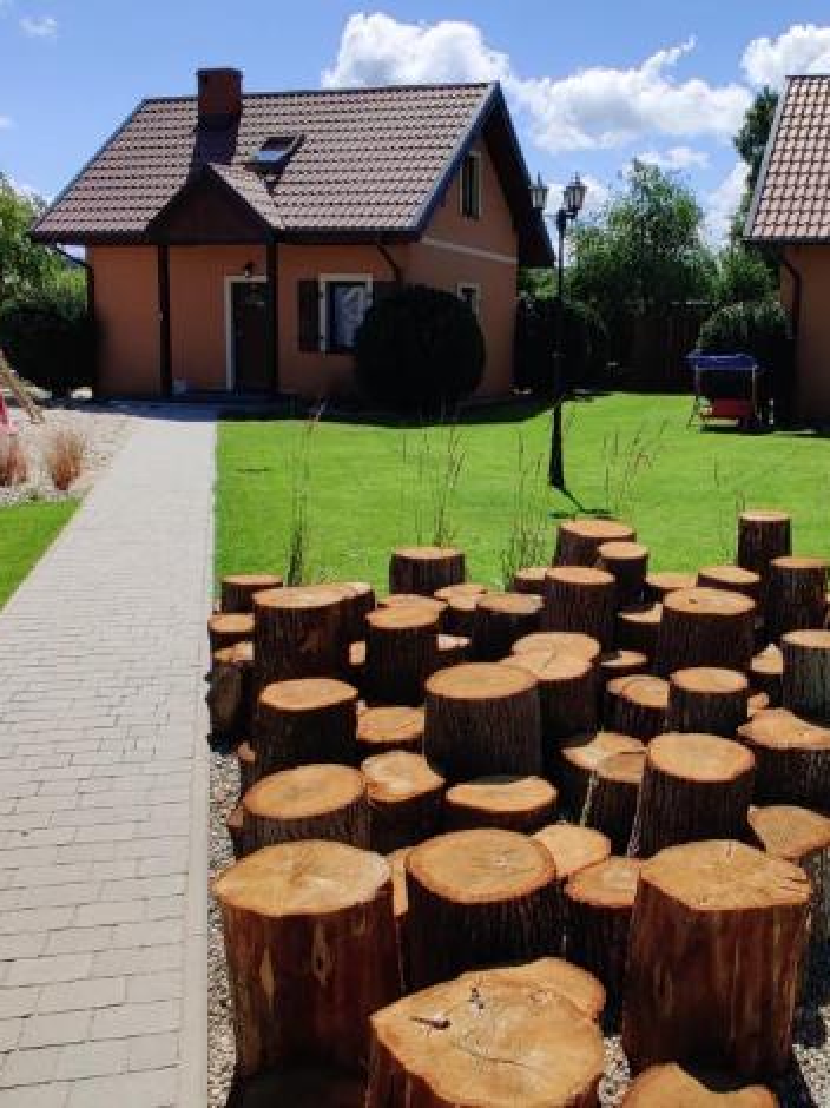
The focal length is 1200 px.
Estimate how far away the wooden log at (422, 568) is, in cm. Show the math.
Endpoints: (387, 571), (466, 571)
True span: about 34.5 cm
Apparent span = 466 - 387 = 79 px
Distance from the camera = focal length * true span / apparent span = 1200 * 34.5 / 79 = 524.1 cm
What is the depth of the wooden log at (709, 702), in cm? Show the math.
Endpoints: (668, 702), (750, 702)
True span: about 28.0 cm
Apparent span = 750 - 668 = 82 px
Distance from the camera = focal length * true span / apparent span = 1200 * 28.0 / 82 = 409.8 cm
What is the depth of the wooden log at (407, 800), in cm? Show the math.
Endpoints: (402, 750), (402, 847)
True span: about 29.3 cm
Apparent span = 847 - 750 = 97 px
Distance from the camera = focal length * true span / apparent span = 1200 * 29.3 / 97 = 362.5 cm
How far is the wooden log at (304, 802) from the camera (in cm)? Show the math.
Endpoints: (238, 810), (369, 805)
True span: about 34.9 cm
Apparent span = sqrt((369 - 238)^2 + (810 - 805)^2) = 131 px
Distance from the camera = focal length * true span / apparent span = 1200 * 34.9 / 131 = 319.7 cm
